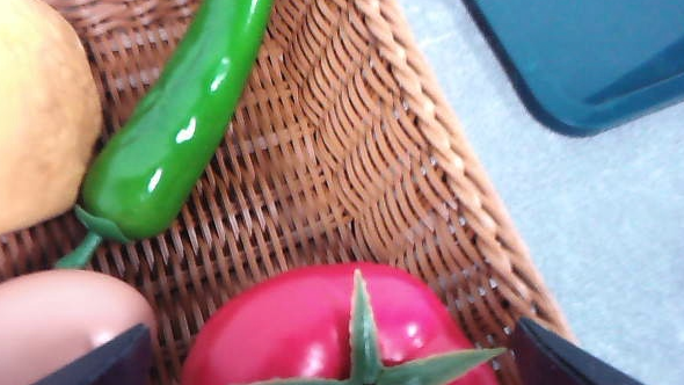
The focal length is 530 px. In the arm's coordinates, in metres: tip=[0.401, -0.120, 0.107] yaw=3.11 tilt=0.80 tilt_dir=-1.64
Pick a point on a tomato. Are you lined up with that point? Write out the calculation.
Tomato: pixel (342, 379)
Going straight down, the gripper lands at: (338, 336)
Gap right in the image ≈ 0.000 m
Gap up in the image ≈ -0.010 m
Image right, in the arm's axes = (cos(yaw), sin(yaw)) = (cos(3.11), sin(3.11)) = (-1.000, 0.032)
Image up, in the arm's axes = (-sin(yaw), cos(yaw)) = (-0.032, -1.000)
Move = gap right × image right + gap up × image up = 0.000 × (-1.000, 0.032) + (-0.010) × (-0.032, -1.000) = (0.000, 0.010) m
Target = tip + move = (0.401, -0.120) + (0.000, 0.010) = (0.401, -0.110) m
Distance to move = √(0.000² + 0.010²) = 0.010 m
Lined up (within 0.02 m)? 0.010 < 0.02, so yes
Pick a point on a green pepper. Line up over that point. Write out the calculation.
Green pepper: pixel (187, 106)
Going straight down, the gripper lands at: (338, 336)
Gap right in the image ≈ -0.052 m
Gap up in the image ≈ 0.087 m
Image right, in the arm's axes = (cos(yaw), sin(yaw)) = (cos(3.11), sin(3.11)) = (-1.000, 0.032)
Image up, in the arm's axes = (-sin(yaw), cos(yaw)) = (-0.032, -1.000)
Move = gap right × image right + gap up × image up = -0.052 × (-1.000, 0.032) + 0.087 × (-0.032, -1.000) = (0.049, -0.089) m
Target = tip + move = (0.401, -0.120) + (0.049, -0.089) = (0.450, -0.209) m
Distance to move = √(0.049² + (-0.089)²) = 0.102 m
Lined up already (within 0.02 m)? 0.102 ≥ 0.02, so no
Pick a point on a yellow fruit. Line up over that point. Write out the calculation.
Yellow fruit: pixel (13, 106)
Going straight down, the gripper lands at: (338, 336)
Gap right in the image ≈ -0.095 m
Gap up in the image ≈ 0.070 m
Image right, in the arm's axes = (cos(yaw), sin(yaw)) = (cos(3.11), sin(3.11)) = (-1.000, 0.032)
Image up, in the arm's axes = (-sin(yaw), cos(yaw)) = (-0.032, -1.000)
Move = gap right × image right + gap up × image up = -0.095 × (-1.000, 0.032) + 0.070 × (-0.032, -1.000) = (0.093, -0.073) m
Target = tip + move = (0.401, -0.120) + (0.093, -0.073) = (0.494, -0.193) m
Distance to move = √(0.093² + (-0.073)²) = 0.118 m
Lined up already (within 0.02 m)? 0.118 ≥ 0.02, so no
